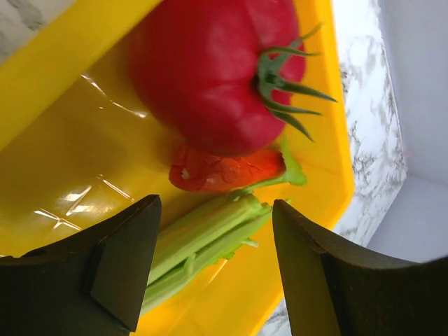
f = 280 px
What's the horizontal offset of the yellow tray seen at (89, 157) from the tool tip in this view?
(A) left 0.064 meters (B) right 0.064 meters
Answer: (A)
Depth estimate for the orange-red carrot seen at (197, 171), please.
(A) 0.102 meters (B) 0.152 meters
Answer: (B)
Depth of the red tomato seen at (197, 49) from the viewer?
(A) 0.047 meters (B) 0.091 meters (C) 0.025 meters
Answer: (B)
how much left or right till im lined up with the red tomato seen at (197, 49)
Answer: left 0.003 meters
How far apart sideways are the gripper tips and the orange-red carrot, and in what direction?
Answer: left 0.010 meters
